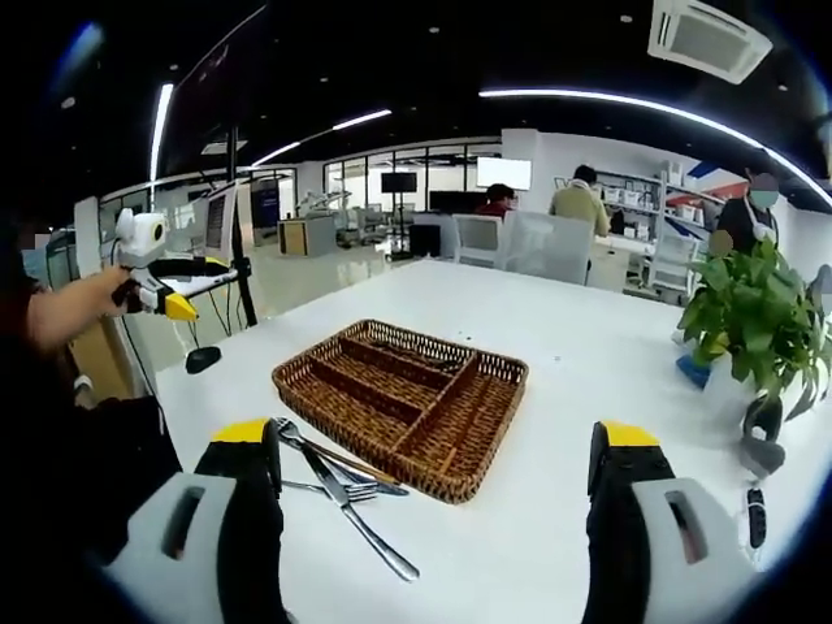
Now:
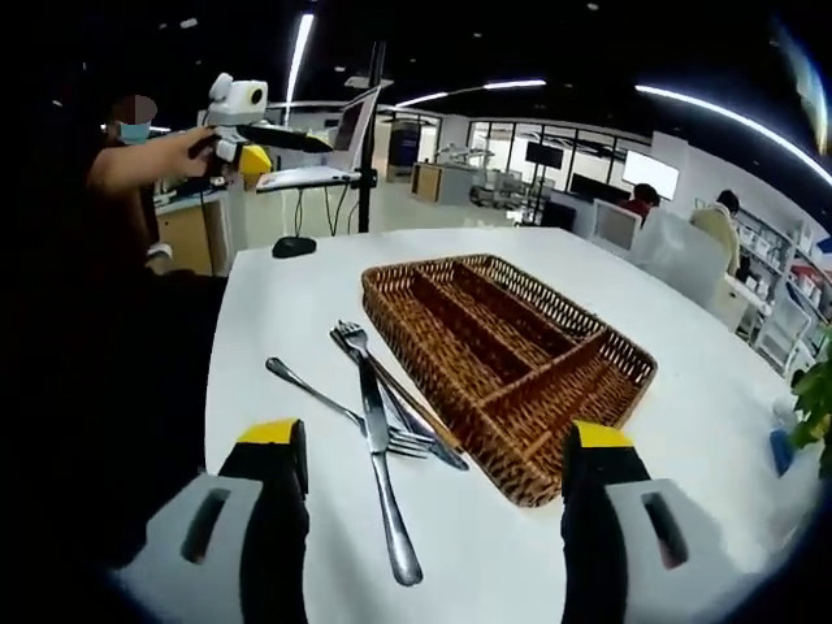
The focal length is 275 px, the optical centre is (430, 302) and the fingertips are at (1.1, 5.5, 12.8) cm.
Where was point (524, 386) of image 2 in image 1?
[422, 424]
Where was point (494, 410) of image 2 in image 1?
[407, 447]
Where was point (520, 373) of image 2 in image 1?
[415, 416]
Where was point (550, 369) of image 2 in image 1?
[436, 405]
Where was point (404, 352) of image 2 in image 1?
[329, 429]
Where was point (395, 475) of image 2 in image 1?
[364, 515]
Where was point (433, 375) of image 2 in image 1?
[355, 438]
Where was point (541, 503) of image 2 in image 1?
[469, 497]
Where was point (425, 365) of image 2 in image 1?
[347, 435]
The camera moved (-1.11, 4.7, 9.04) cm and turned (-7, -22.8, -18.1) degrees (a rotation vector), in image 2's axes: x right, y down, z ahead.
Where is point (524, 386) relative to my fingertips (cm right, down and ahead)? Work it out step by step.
In image 1: (422, 424)
Lens distortion: too large to triangulate
Depth by eye ≈ 23.7 cm
Right of the camera ≈ 8.8 cm
Down from the camera ≈ 7.8 cm
From the fingertips = (right, down, depth) − fingertips = (8.8, 7.8, 23.7) − (1.1, 5.5, 12.8) = (7.7, 2.3, 10.9) cm
Is that point where the fingertips would close? no
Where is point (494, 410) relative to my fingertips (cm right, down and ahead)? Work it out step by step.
In image 1: (407, 447)
Lens distortion: too large to triangulate
Depth by eye ≈ 22.7 cm
Right of the camera ≈ 5.7 cm
Down from the camera ≈ 9.6 cm
From the fingertips = (right, down, depth) − fingertips = (5.7, 9.6, 22.7) − (1.1, 5.5, 12.8) = (4.6, 4.1, 9.9) cm
Is that point where the fingertips would close? no
